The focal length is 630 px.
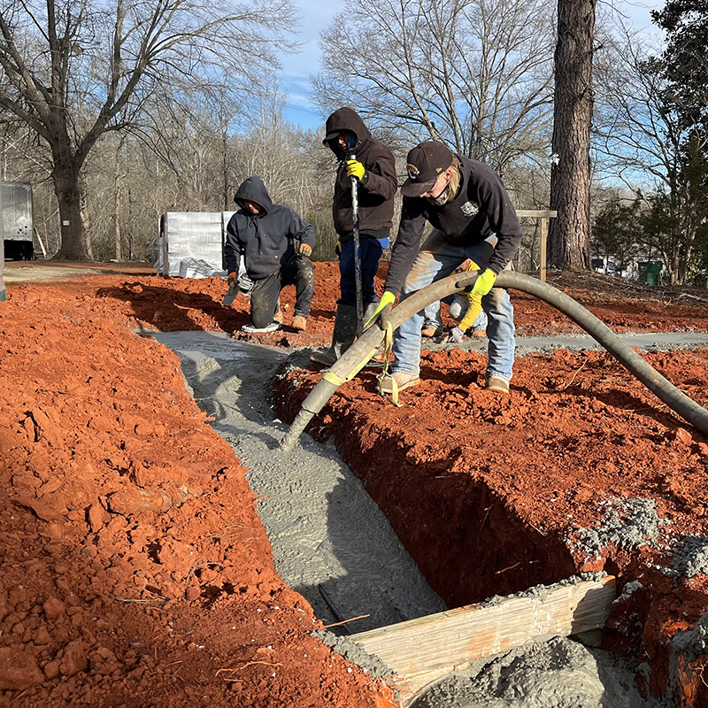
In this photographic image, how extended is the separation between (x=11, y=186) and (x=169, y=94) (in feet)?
24.8

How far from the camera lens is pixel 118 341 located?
18.1ft

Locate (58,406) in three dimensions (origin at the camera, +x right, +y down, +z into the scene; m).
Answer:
(-1.64, 0.29, 3.47)

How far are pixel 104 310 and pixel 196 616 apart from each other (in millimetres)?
6488

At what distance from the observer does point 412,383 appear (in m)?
4.70

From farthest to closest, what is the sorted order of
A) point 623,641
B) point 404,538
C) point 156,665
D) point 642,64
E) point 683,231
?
point 642,64, point 683,231, point 404,538, point 623,641, point 156,665

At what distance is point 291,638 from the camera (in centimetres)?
197

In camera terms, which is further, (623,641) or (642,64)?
(642,64)

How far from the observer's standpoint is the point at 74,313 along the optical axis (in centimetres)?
691

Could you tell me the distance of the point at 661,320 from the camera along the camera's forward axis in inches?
334

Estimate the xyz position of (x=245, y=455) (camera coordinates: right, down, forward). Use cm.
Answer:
(-71, 66, 409)

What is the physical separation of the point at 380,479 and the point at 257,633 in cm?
181

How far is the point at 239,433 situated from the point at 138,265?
17068 millimetres

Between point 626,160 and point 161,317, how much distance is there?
40.6ft

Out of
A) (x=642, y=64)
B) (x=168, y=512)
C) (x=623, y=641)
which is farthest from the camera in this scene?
(x=642, y=64)

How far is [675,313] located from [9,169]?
38.3 metres

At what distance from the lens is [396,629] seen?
2104mm

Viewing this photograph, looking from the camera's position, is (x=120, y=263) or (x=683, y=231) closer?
(x=683, y=231)

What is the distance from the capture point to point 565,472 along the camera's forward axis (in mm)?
3166

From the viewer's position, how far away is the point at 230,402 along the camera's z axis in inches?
202

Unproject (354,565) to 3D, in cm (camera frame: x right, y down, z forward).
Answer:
(0, 108, 320)

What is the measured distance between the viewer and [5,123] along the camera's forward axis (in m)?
20.0

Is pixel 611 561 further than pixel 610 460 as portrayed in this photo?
No
